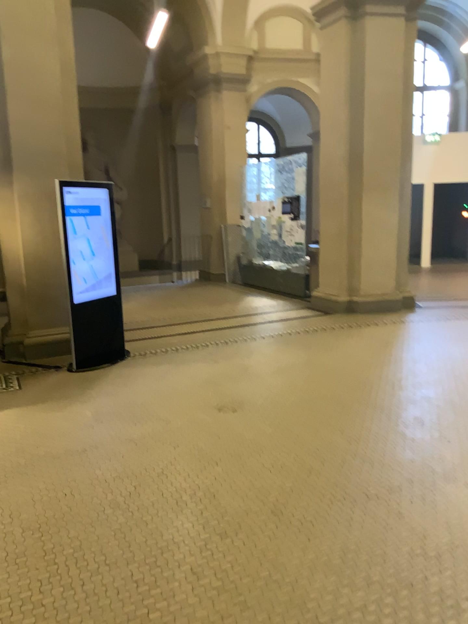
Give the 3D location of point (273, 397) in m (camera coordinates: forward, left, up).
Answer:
(4.16, -0.32, -0.74)

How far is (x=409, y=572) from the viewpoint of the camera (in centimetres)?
213

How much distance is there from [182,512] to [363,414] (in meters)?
1.69

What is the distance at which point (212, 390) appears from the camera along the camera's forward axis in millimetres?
4371

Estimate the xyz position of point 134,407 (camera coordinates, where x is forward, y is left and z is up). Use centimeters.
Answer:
(404, 78, -80)

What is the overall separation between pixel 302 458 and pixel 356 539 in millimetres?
792

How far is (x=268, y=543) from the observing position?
7.68 feet

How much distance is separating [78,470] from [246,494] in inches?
40.7

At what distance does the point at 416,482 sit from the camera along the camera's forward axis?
9.28 feet

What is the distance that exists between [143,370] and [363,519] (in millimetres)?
2900

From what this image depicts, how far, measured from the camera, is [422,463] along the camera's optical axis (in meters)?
3.05

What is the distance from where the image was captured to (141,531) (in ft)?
8.06

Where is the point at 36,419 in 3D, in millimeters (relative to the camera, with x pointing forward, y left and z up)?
(3840, 1464, -850)

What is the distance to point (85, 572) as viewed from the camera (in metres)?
2.18

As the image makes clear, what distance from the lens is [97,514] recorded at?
260 cm

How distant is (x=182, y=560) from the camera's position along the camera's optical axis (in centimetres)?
225
